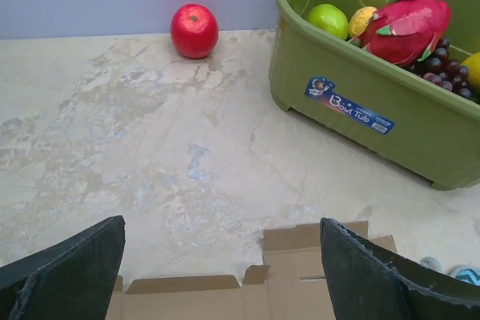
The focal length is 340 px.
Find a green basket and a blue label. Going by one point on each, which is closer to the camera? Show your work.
Green basket: pixel (442, 136), depth ≈ 38.5 cm
Blue label: pixel (321, 89), depth ≈ 42.9 cm
Depths: 38.5 < 42.9
Closer: green basket
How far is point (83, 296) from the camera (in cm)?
10.8
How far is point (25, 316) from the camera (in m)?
0.078
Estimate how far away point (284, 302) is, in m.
0.381
